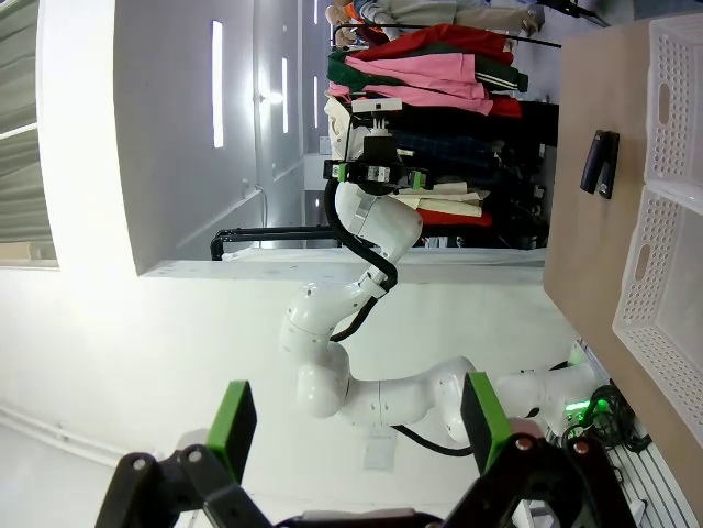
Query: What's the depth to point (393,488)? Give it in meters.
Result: That's 2.27 m.
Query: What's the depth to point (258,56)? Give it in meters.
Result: That's 3.96 m.
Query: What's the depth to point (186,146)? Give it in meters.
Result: That's 2.55 m.
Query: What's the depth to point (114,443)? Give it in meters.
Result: That's 2.39 m.
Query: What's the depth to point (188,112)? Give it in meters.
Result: That's 2.54 m.
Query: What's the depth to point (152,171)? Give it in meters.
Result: That's 2.14 m.
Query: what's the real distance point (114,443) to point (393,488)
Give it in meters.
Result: That's roughly 2.04 m.
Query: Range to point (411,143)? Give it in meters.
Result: I'd say 1.73 m.
